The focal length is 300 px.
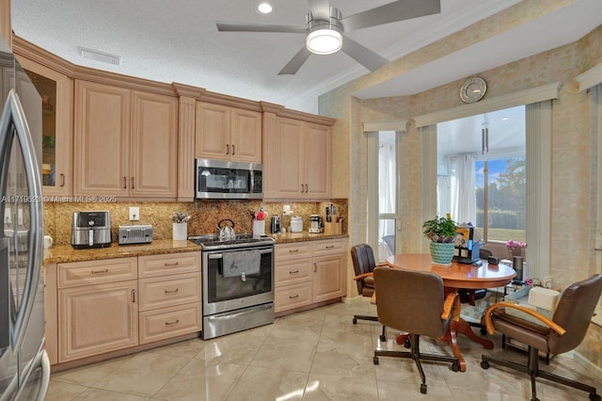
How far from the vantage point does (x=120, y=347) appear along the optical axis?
8.51 ft

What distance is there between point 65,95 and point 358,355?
345 cm

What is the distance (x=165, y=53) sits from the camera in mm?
3318

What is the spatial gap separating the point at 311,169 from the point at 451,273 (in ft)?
7.46

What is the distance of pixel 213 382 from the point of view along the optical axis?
2.27 metres

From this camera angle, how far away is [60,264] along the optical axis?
2342mm

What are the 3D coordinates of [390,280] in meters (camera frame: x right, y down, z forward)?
(0.68, 0.60, 2.27)

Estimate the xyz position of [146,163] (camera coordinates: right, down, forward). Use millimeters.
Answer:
(-1576, -379, 3061)

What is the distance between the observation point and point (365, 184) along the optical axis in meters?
4.17

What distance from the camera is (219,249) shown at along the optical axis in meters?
3.03

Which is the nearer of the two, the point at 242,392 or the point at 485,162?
the point at 242,392

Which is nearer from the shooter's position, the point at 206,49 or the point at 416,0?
the point at 416,0

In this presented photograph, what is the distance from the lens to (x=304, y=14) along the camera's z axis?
2689 mm

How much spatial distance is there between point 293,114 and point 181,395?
127 inches

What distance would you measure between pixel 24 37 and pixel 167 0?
1.68 meters

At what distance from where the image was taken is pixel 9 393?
824 mm

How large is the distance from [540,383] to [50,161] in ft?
14.0

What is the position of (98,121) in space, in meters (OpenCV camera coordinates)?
(-1.90, -0.74, 2.81)

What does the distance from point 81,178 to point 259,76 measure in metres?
2.38

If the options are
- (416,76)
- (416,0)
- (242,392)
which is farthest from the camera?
(416,76)

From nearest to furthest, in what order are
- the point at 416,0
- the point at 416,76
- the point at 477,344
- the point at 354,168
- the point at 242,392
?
the point at 416,0 → the point at 242,392 → the point at 477,344 → the point at 416,76 → the point at 354,168

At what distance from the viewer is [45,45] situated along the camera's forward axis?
3.12 metres
